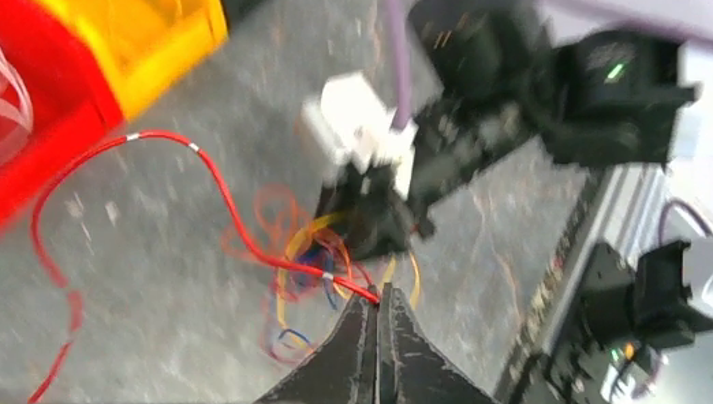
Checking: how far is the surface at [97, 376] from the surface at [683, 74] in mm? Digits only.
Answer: 410
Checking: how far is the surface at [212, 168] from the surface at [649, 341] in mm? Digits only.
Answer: 431
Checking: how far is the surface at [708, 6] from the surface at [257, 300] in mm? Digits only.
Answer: 588
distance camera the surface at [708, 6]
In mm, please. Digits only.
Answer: 645
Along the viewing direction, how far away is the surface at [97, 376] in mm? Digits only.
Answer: 394
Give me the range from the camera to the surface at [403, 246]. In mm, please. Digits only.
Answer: 424
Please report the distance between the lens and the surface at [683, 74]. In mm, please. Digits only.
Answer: 327
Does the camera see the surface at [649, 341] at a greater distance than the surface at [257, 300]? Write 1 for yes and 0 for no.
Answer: 1
